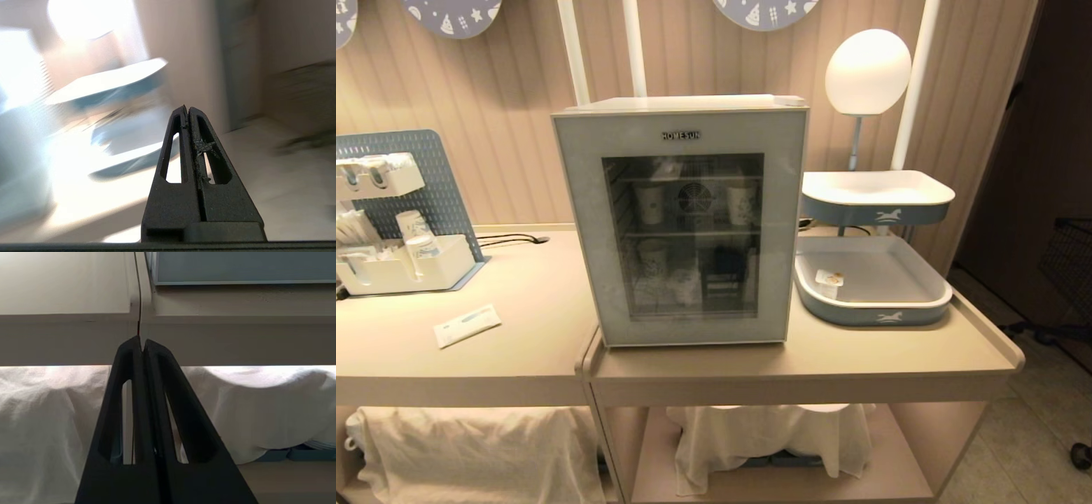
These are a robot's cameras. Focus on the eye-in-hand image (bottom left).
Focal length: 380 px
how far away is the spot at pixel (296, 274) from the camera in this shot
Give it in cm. Approximately 61.4 centimetres
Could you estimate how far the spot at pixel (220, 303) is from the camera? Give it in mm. Approximately 581 millimetres
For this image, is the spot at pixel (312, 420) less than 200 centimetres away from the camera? Yes
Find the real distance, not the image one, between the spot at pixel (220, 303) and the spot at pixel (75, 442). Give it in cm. Approximately 45.0 centimetres
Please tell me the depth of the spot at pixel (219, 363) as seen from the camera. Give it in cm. Approximately 61.9 centimetres
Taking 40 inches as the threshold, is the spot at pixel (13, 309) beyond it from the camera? No
